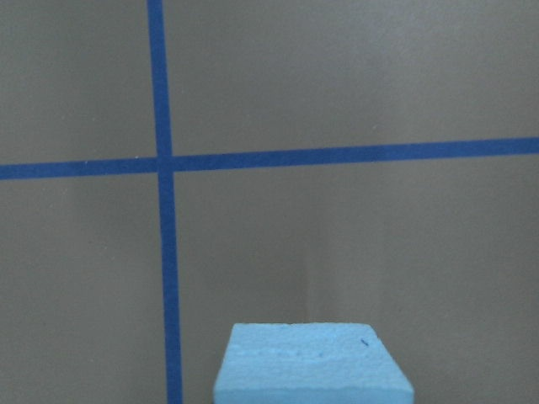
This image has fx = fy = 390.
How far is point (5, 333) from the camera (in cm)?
25.3
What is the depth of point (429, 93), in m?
0.23
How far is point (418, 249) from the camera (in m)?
0.23
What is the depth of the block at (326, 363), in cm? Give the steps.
True size ~ 5.6 cm
Opposite edges: (222, 363), (396, 363)
Size in the image = 396 - 222 = 174 px
Distance = focal length * true size / size in the image = 390 * 5.6 / 174 = 12.6 cm
